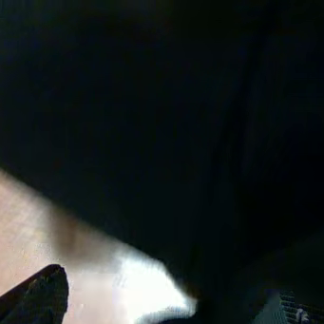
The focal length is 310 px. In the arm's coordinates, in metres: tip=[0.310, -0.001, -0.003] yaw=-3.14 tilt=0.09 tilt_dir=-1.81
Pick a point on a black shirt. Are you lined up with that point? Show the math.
Black shirt: at (249, 124)
Where the gripper would land: (171, 260)
Offset right in the image ≈ 0.023 m
Offset up in the image ≈ 0.046 m
Image right, in the arm's axes = (cos(yaw), sin(yaw)) = (cos(-3.14), sin(-3.14)) = (-1.000, -0.002)
Image up, in the arm's axes = (-sin(yaw), cos(yaw)) = (0.002, -1.000)
Move = offset right · image right + offset up · image up = 0.023 · (-1.000, -0.002) + 0.046 · (0.002, -1.000) = (-0.023, -0.046) m
Goal = tip + move = (0.310, -0.001) + (-0.023, -0.046) = (0.287, -0.047) m
Length of the move = √((-0.023)² + (-0.046)²) = 0.051 m
Lined up (within 0.02 m)? 0.051 ≥ 0.02, so no
